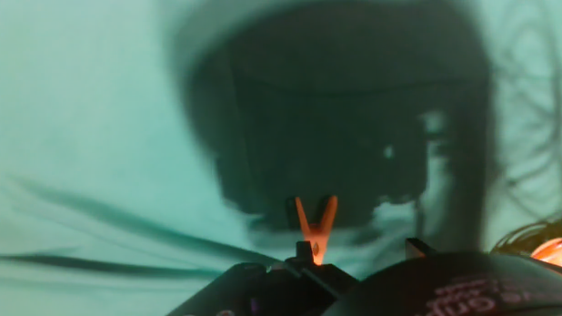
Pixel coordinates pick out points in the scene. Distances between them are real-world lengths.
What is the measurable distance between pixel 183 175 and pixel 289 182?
7.4 centimetres

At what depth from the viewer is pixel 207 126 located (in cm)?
27.7

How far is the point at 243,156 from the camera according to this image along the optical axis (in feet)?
0.94

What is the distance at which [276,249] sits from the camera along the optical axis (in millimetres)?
311

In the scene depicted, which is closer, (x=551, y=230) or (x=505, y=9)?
(x=505, y=9)

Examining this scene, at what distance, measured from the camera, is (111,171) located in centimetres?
28.1

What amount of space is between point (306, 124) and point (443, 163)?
10.6cm

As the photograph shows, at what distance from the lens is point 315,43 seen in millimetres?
264

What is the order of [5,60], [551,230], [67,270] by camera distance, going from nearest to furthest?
[5,60] → [67,270] → [551,230]

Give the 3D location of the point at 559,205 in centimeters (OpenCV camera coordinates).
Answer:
(22.0, 3.7, 32.0)

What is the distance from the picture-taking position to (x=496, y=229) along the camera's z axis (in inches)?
12.70

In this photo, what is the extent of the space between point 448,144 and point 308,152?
4.01 inches

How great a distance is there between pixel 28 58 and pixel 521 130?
33.3 cm

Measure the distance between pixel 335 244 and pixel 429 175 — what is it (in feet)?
0.29

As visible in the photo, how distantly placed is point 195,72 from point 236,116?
0.04 meters

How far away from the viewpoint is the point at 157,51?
259 millimetres

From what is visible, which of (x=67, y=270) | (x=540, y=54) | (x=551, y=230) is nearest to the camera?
(x=540, y=54)

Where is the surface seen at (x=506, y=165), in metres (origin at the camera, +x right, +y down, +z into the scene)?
(0.168, 0.005, 0.304)

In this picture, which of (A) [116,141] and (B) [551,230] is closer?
(A) [116,141]

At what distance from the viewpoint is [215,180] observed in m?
0.29

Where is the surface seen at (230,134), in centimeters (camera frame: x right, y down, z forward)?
(-3.4, -1.6, 28.0)

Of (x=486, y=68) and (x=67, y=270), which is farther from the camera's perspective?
(x=67, y=270)

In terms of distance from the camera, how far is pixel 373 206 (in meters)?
0.31
